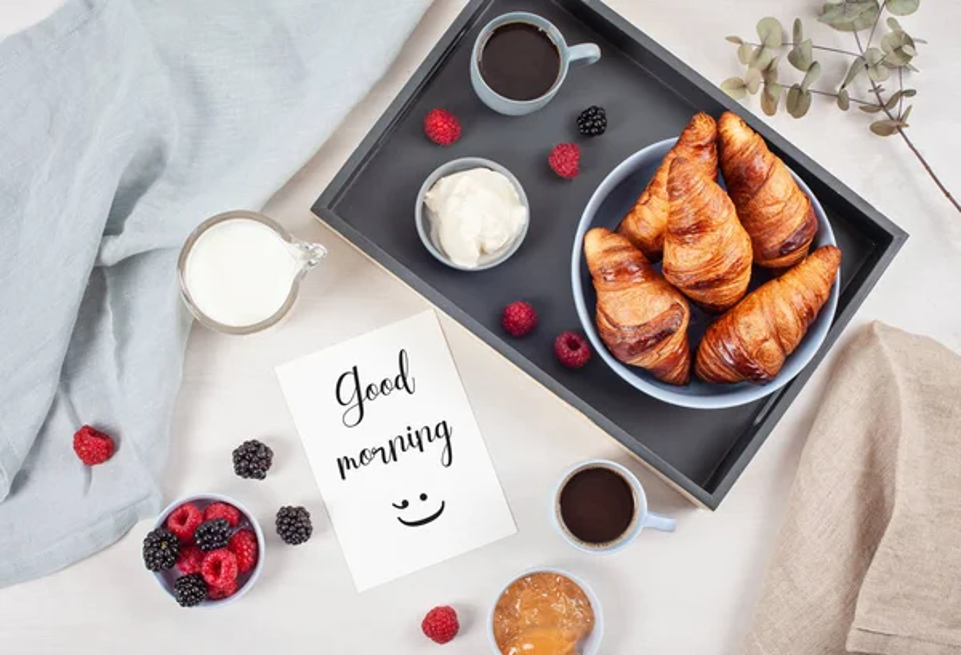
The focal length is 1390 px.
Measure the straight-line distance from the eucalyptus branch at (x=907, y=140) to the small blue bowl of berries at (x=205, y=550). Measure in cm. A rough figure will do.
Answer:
It comes to 61cm.
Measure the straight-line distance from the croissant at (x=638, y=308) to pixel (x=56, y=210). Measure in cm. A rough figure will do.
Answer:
It comes to 42cm.
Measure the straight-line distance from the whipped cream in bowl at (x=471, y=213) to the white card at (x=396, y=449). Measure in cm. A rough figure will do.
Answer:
It comes to 19cm.
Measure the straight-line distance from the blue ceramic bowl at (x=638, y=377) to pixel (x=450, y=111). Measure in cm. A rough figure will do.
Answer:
It comes to 24cm.
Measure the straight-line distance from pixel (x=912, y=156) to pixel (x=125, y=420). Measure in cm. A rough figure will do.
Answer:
It comes to 63cm.
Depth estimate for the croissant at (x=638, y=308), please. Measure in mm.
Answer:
It's about 949mm away.
